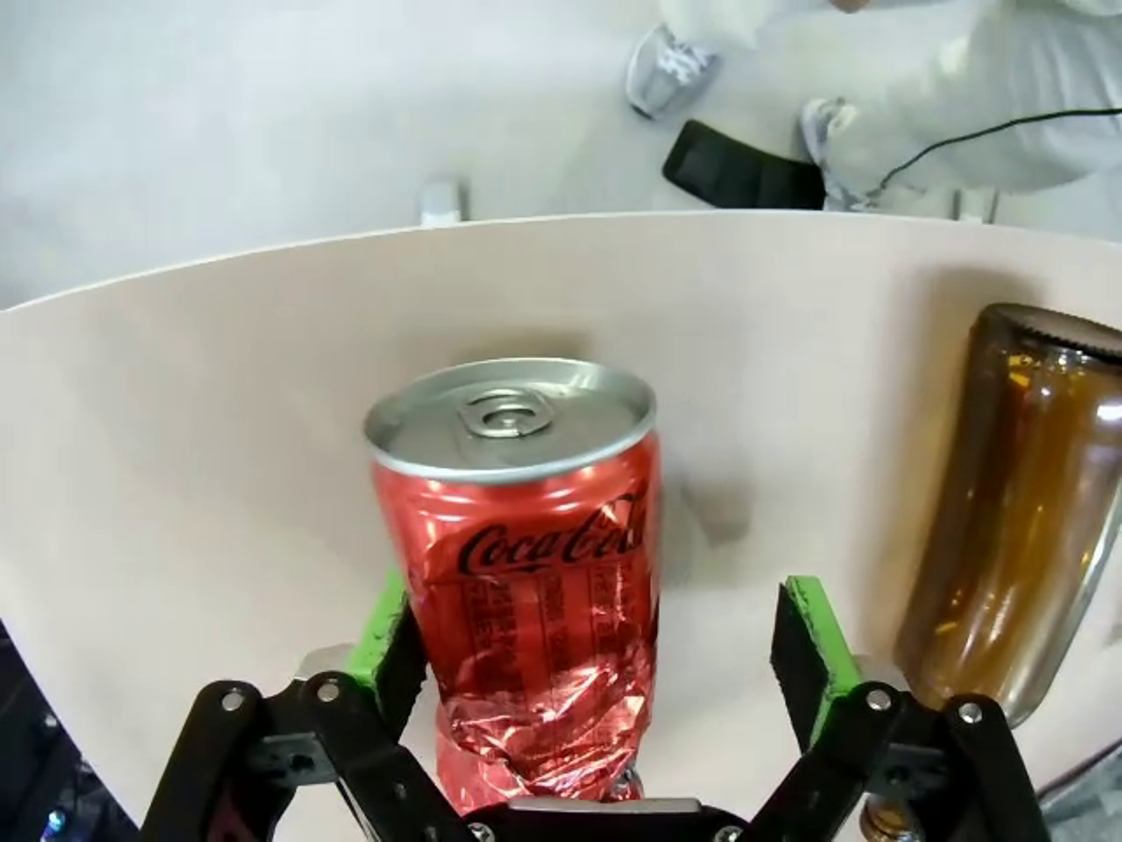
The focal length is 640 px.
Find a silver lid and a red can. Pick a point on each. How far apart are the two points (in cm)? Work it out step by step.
Silver lid: pixel (497, 421), depth ≈ 10.6 cm
Red can: pixel (516, 465), depth ≈ 9.2 cm
Offset across the image ≈ 0.8 cm
Depth offset = 10.6 − 9.2 = 1.4 cm
Total distance = √(offset across the image² + depth offset²) = √(0.8² + 1.4²) = 1.6 cm
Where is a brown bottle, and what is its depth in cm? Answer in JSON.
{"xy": [1026, 518], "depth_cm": 11.4}
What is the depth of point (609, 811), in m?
0.081
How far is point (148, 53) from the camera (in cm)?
73.1
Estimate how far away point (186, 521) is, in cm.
14.4
